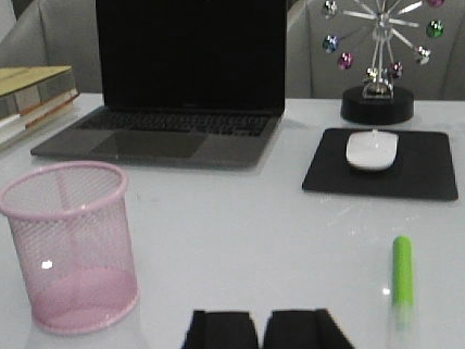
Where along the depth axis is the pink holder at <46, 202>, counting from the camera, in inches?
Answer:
Maybe 16.3 in.
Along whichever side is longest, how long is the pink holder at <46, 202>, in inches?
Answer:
Best guess, 5.1 in.
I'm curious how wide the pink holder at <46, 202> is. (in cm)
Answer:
Looks like 7.6 cm.
